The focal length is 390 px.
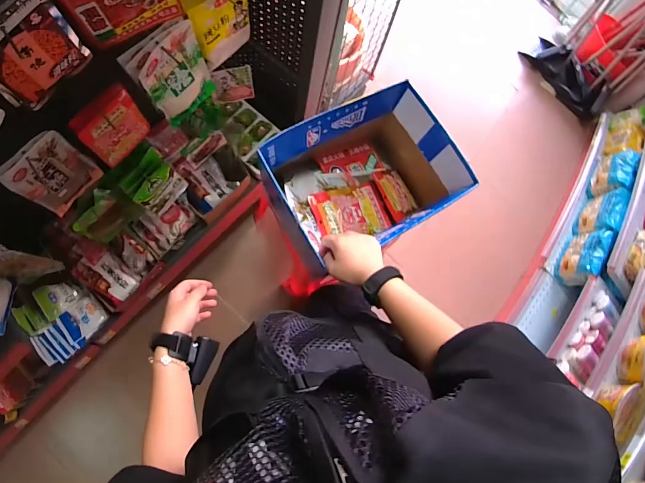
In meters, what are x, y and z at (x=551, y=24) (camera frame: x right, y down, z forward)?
(1.338, -1.114, 1.620)

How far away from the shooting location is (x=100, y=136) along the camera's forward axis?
0.574 metres

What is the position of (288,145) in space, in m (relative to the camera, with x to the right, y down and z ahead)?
(-0.059, -0.168, 0.659)

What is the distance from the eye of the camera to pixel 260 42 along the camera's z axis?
0.921 meters

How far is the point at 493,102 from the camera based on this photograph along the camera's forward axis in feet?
5.305

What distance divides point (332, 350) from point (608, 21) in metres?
2.055

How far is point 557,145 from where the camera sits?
1725mm

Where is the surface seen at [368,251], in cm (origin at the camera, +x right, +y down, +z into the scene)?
(6.8, 1.5, 56.4)

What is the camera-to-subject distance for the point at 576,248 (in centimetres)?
117.1

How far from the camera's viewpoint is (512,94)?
61.37 inches

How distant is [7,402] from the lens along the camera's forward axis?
3.070ft

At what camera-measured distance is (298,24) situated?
2.484 ft

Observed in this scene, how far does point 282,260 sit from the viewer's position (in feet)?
4.214

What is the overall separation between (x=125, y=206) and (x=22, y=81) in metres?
0.572
